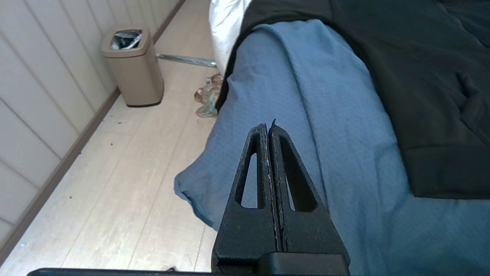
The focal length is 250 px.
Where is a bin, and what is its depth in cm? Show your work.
Pixel: (133, 61)
Endpoints: (120, 25), (144, 105)
Size in the image = √((144 − 120)² + (105 − 25)²) = 84 px
True size ≈ 36.8 cm
Depth = focal length × true size / size in the image = 250 × 36.8 / 84 = 109.5 cm
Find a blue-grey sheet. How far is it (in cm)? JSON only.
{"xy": [300, 81], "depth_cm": 39.4}
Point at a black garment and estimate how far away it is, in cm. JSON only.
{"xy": [419, 39], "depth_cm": 46.5}
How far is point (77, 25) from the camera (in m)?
0.969
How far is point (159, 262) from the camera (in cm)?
80.2
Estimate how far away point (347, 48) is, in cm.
45.7
